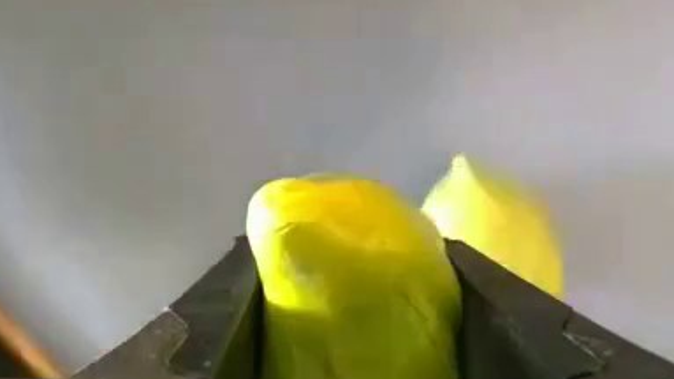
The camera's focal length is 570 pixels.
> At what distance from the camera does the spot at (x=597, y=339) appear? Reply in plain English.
In camera coordinates, the spot at (x=597, y=339) has a depth of 7.0 centimeters.
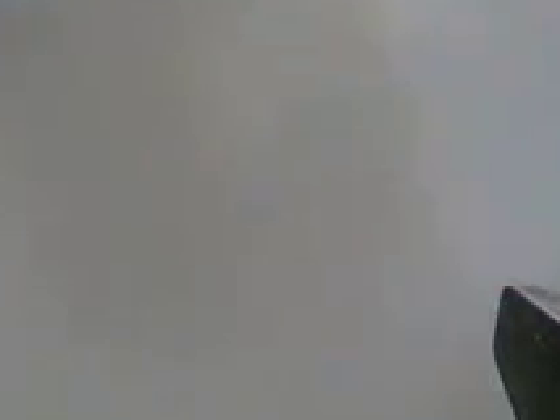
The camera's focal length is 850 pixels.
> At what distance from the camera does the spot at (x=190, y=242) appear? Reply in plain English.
In camera coordinates, the spot at (x=190, y=242) has a depth of 36.1 centimeters.
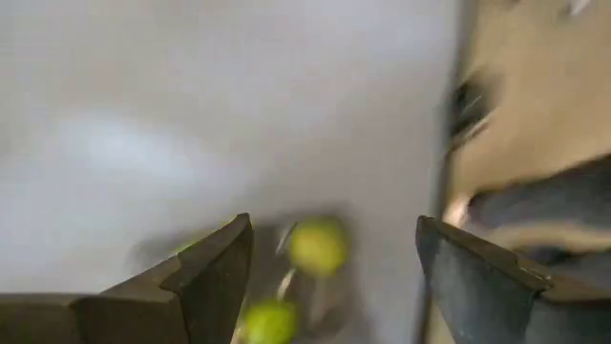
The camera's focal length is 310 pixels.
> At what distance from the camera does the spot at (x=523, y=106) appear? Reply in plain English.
In camera coordinates, the spot at (x=523, y=106) has a depth of 38.7 centimeters.
